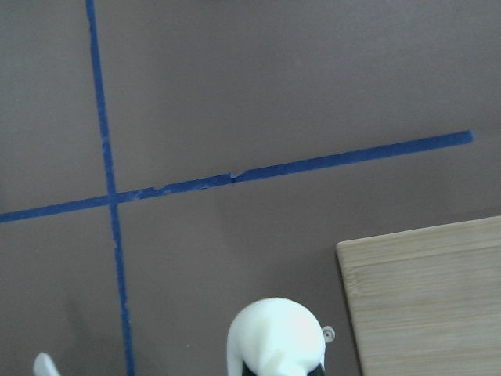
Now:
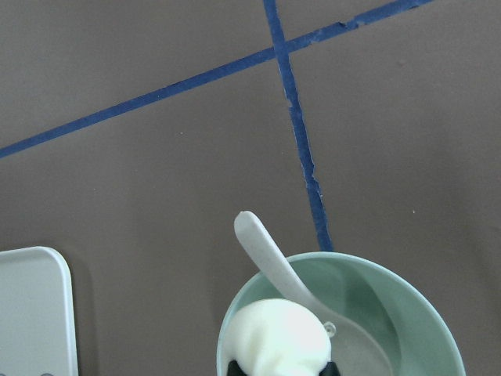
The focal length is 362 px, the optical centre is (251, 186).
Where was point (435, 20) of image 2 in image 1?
[216, 202]
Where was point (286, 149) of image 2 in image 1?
[109, 280]
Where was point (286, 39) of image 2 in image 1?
[117, 192]
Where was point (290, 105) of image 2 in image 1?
[115, 245]
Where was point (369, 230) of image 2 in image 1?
[158, 353]
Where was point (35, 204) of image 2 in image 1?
out of view
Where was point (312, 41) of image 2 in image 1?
[135, 197]
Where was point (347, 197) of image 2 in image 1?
[146, 325]
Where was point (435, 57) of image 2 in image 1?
[213, 231]
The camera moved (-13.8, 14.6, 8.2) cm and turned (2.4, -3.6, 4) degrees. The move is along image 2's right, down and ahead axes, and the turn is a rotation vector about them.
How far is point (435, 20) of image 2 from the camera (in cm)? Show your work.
Same point in image 1: (216, 202)
Lens distortion: small
With the camera's turn undone = (216, 202) rotated by (-2.4, 3.6, -4) degrees = (240, 219)
Shift in y = 219 - 20 = 199 px
Pixels from centre = 219 - 186 = 33 px
Depth = (focal length × move down - pixels from centre × move ahead) / shift = (362 × 14.6 - 33 × 8.2) / 199 = (5285.2 - 270.6) / 199 = 5014.6 / 199 = 25.2 cm
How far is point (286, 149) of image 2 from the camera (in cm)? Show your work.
Same point in image 1: (109, 280)
Lens distortion: small
With the camera's turn undone = (109, 280) rotated by (-2.4, 3.6, -4) degrees = (140, 303)
Shift in y = 303 - 149 = 154 px
Pixels from centre = 303 - 186 = 117 px
Depth = (focal length × move down - pixels from centre × move ahead) / shift = (362 × 14.6 - 117 × 8.2) / 154 = (5285.2 - 959.4) / 154 = 4325.8 / 154 = 28.1 cm
